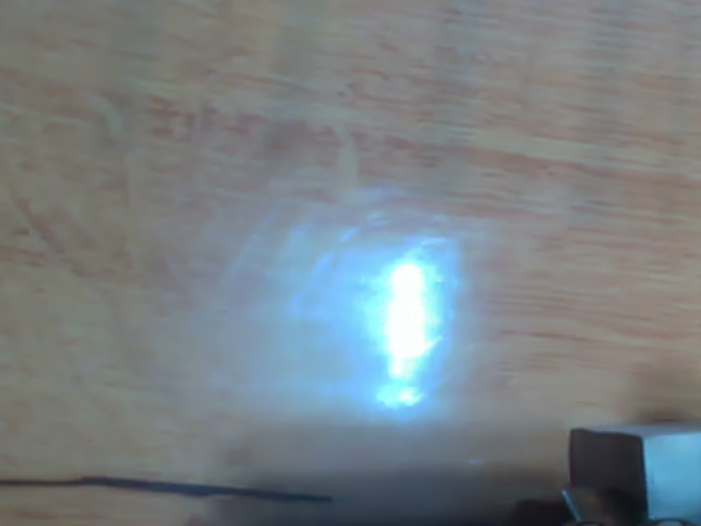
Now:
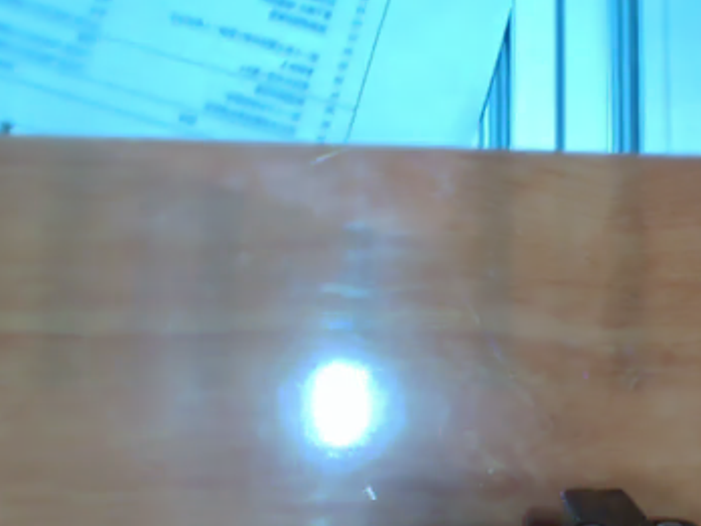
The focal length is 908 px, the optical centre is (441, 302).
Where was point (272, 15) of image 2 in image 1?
out of view
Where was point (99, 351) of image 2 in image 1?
[632, 191]
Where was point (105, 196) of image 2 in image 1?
[645, 28]
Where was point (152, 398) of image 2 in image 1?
[682, 246]
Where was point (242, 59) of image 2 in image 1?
out of view
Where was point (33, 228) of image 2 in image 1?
[571, 52]
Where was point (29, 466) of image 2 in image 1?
[559, 299]
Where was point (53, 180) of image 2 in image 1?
[594, 3]
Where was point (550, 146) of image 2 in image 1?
out of view
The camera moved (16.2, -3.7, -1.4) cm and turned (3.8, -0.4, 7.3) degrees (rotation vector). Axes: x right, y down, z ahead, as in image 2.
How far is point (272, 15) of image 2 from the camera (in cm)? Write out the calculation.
Same point in image 1: out of view, so can't triangulate
Depth ≈ 31.0 cm
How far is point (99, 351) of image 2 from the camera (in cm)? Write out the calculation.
Same point in image 1: (632, 191)
Lens distortion: small
With the camera's turn undone = (632, 191) rotated by (-3.8, 0.4, -7.3) degrees = (626, 228)
Shift in x = 626 - 99 = 527 px
Pixels from centre = 626 - 441 = 185 px
Depth = (focal length × move right - pixels from centre × move ahead) / shift = (908 × 16.2 - 185 × (-1.4)) / 527 = (14709.6 - (-259)) / 527 = 14968.6 / 527 = 28.4 cm
